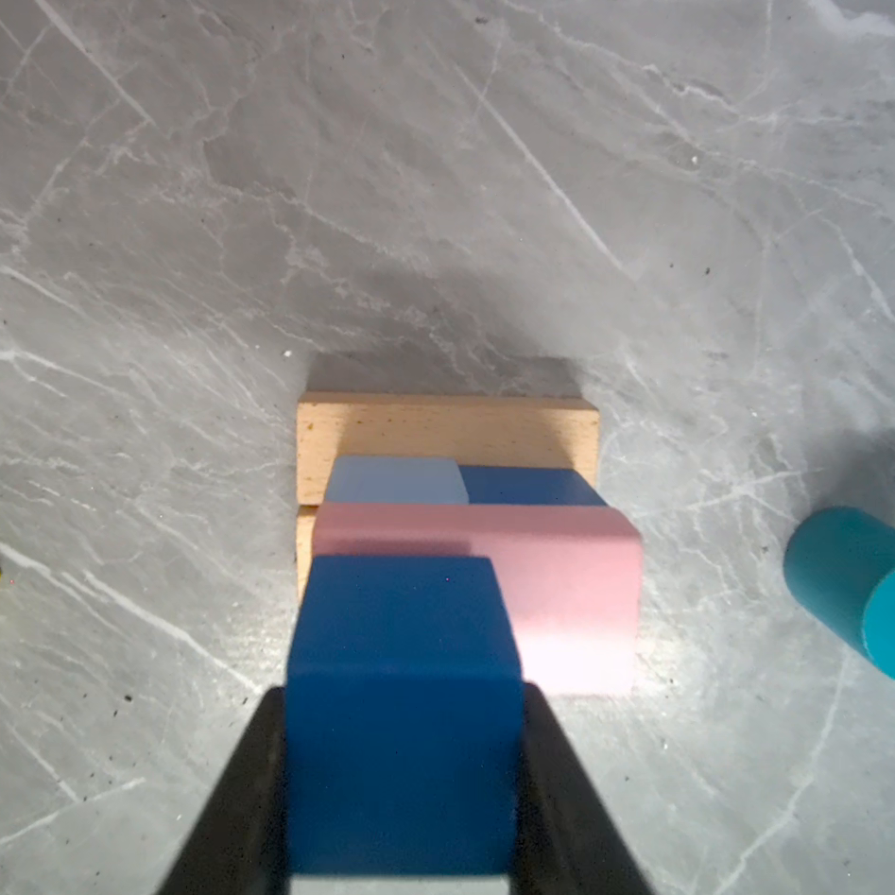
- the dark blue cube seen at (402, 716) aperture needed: 1.2 inches
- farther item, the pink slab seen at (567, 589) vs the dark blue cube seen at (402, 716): the pink slab
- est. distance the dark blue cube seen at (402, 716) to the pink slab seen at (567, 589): 1.8 inches
